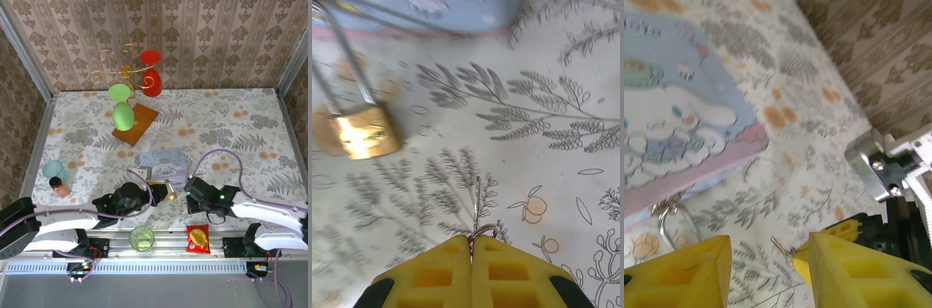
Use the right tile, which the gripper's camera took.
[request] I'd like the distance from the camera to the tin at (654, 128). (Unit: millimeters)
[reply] 138 millimeters
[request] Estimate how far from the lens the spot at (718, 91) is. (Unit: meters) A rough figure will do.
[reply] 0.19 meters
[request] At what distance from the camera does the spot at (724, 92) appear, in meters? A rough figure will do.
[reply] 0.19 meters
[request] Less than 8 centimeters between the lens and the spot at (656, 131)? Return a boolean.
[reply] false
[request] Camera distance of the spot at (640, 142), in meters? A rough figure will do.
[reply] 0.13 meters
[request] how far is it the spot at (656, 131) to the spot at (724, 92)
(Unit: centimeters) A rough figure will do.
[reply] 7 centimeters
